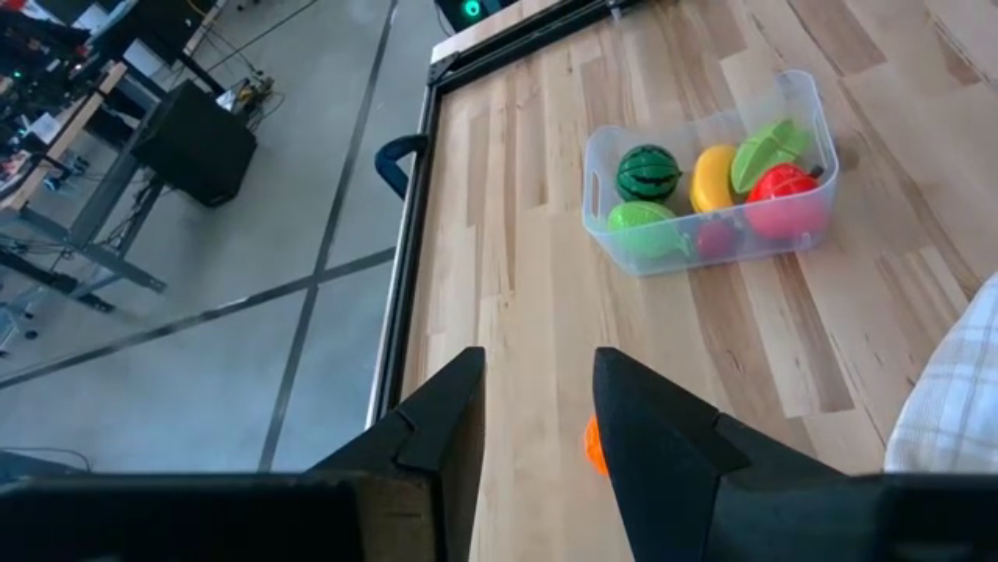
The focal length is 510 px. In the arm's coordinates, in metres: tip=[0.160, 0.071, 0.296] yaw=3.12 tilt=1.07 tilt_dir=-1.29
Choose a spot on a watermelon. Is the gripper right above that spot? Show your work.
Watermelon: at (649, 174)
Where the gripper would land: below the picture
Gap right in the picture: about 0.004 m
Gap up in the picture: about 0.327 m
Picture right, in the arm's axes = (cos(yaw), sin(yaw)) = (cos(3.12), sin(3.12)) = (-1.000, 0.022)
Picture up, in the arm's axes = (-sin(yaw), cos(yaw)) = (-0.022, -1.000)
Move = gap right * picture right + gap up * picture up = 0.004 * (-1.000, 0.022) + 0.327 * (-0.022, -1.000) = (-0.011, -0.327) m
Target = tip + move = (0.160, 0.071) + (-0.011, -0.327) = (0.149, -0.256) m
Length of the move = sqrt((-0.011)^2 + (-0.327)^2) = 0.327 m
Lined up (within 0.02 m)? 0.327 >= 0.02, so no
